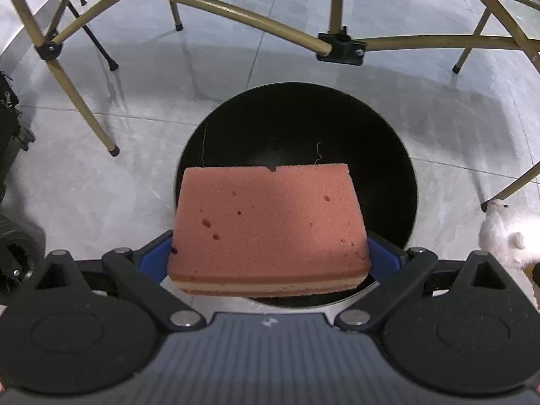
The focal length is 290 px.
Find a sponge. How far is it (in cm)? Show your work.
Location: (269, 218)
Opposite edges: (173, 234), (365, 229)
Apparent size = √((365 − 173)² + (234 − 229)²) = 192 px
True size ≈ 9.2 cm
Depth = focal length × true size ÷ apparent size = 290 × 9.2 ÷ 192 = 13.9 cm
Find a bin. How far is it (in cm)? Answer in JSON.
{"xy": [376, 169], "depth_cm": 30.6}
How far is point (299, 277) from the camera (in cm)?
11.8
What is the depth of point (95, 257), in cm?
46.7
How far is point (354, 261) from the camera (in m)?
0.123
